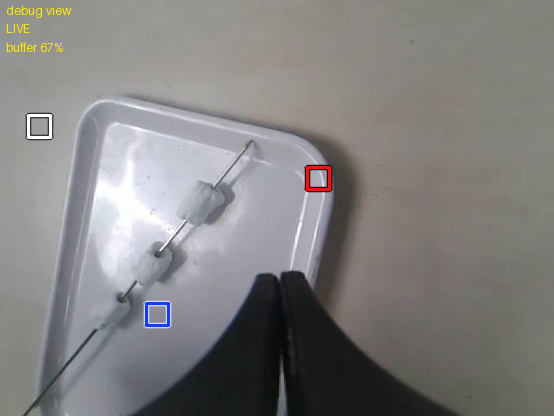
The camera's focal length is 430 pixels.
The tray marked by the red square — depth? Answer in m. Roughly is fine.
0.23 metres from the camera.
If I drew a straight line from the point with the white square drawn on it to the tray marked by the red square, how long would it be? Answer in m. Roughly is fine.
It's about 0.24 metres.
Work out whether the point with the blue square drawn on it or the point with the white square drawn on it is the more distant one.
Probably the point with the white square drawn on it.
